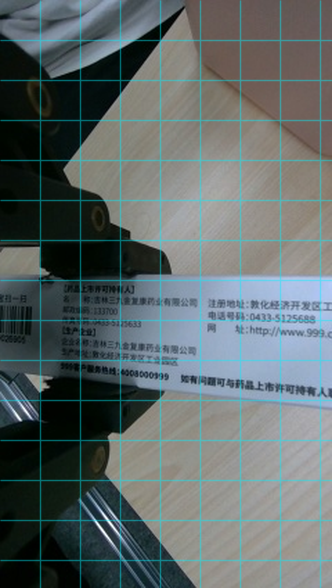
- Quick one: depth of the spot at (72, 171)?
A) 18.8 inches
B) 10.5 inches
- B
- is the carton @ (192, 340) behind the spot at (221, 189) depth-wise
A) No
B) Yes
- A
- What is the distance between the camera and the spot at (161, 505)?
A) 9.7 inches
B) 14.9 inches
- A
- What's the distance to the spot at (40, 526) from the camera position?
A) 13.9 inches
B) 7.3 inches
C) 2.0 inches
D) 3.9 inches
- C
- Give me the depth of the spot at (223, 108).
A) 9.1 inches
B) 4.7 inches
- A
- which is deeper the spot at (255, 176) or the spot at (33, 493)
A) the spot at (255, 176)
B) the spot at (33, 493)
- A
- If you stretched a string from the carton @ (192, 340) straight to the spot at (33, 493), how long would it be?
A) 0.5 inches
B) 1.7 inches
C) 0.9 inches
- B
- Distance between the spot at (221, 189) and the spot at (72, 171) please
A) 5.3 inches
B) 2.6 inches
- A
